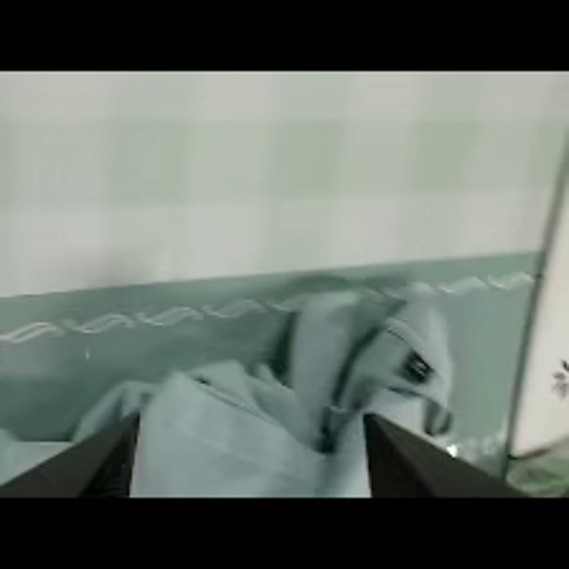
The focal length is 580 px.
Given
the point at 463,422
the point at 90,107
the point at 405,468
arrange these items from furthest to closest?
the point at 463,422
the point at 90,107
the point at 405,468

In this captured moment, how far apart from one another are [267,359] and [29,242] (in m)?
0.15

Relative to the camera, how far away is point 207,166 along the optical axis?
308 millimetres

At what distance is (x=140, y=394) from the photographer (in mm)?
319

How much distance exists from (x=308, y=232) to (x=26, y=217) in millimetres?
153

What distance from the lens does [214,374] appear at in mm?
325

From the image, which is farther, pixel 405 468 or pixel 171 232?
pixel 171 232

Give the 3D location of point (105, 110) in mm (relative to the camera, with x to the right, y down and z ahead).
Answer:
(-69, -100, 282)

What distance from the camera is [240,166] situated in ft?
1.03

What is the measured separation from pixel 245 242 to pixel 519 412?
0.25 meters

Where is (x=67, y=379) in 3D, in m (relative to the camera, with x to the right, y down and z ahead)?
(-0.098, 0.035, 0.318)

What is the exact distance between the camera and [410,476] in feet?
0.51

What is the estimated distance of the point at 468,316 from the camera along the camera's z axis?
1.285ft

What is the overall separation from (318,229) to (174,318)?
0.10 m

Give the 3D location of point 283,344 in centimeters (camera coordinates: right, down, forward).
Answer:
(2.2, 1.7, 35.2)

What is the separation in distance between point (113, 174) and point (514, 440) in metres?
0.34

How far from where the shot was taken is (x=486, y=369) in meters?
0.41

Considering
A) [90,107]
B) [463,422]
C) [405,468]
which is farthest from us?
[463,422]

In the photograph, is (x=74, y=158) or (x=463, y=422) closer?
(x=74, y=158)

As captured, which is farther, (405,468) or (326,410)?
(326,410)

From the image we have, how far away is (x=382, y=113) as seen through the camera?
330 mm

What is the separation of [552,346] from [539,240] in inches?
3.27

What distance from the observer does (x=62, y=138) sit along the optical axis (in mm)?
281
